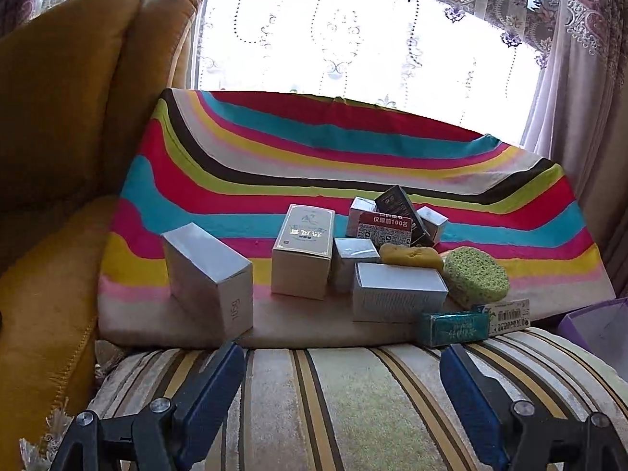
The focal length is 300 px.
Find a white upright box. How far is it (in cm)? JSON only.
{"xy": [304, 253], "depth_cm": 24.8}
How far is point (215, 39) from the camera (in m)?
0.549
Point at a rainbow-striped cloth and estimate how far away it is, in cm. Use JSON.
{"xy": [394, 159], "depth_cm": 70.2}
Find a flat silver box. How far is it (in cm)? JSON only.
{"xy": [399, 291], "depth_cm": 24.5}
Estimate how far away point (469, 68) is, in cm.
64.3
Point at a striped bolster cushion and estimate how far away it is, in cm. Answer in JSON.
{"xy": [346, 438], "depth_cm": 13.5}
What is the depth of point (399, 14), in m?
0.542
